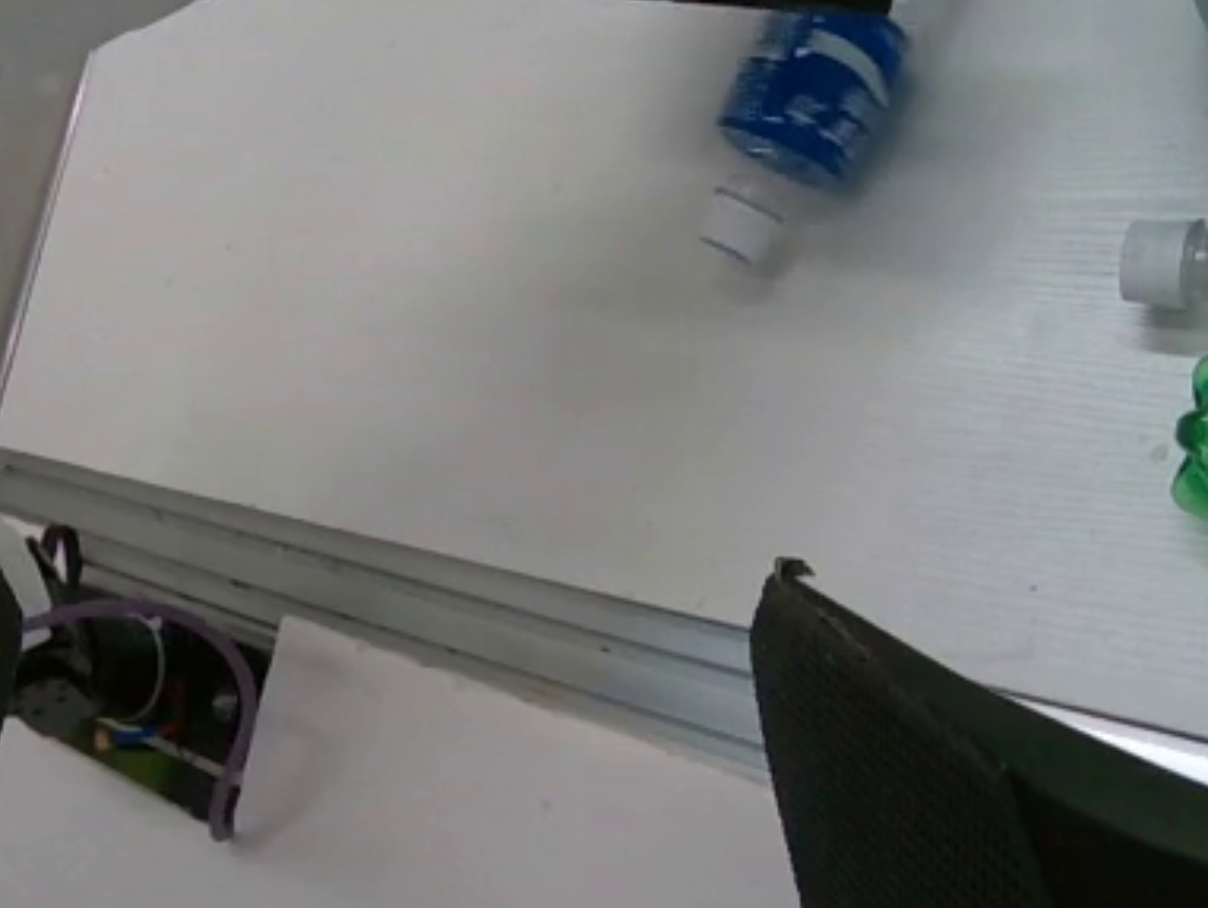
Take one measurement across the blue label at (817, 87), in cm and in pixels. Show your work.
Physical span ≈ 6.2 cm
Edges: (753, 55), (883, 120)
Span in pixels = √((883 − 753)² + (120 − 55)²) = 145 px
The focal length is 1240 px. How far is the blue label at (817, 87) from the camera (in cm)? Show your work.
Depth = focal length × physical span / span in pixels = 1240 × 6.2 / 145 = 53.0 cm
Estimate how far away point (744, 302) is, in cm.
58.1
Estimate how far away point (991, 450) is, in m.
0.502
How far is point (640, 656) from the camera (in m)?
0.580
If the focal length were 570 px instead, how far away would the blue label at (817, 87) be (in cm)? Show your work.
Depth = focal length × physical span / span in pixels = 570 × 6.2 / 145 = 24.4 cm
